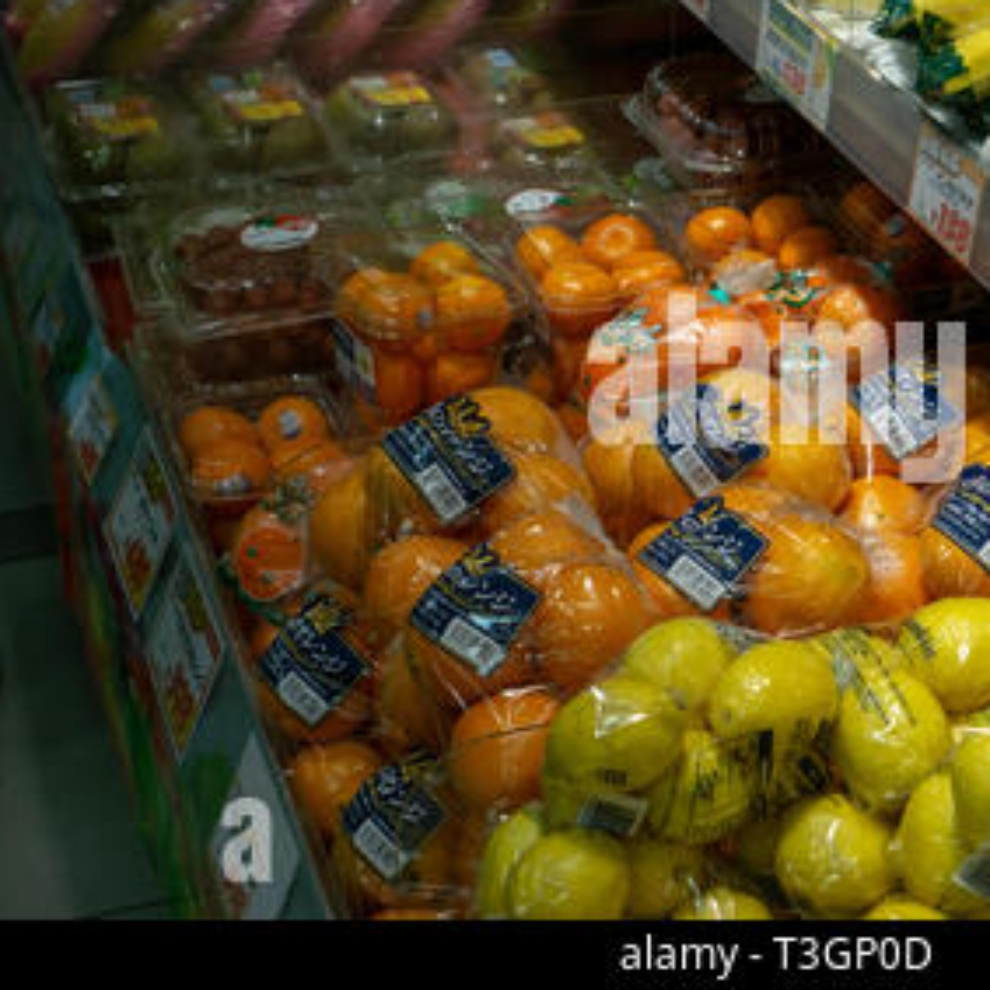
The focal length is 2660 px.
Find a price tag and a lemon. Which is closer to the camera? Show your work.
Price tag: at (183, 655), depth ≈ 163.8 cm
Lemon: at (890, 739), depth ≈ 129.9 cm
Comparison: 129.9 < 163.8
Closer: lemon
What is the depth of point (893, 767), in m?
1.29
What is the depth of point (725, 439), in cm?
154.4
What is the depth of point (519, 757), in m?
1.35
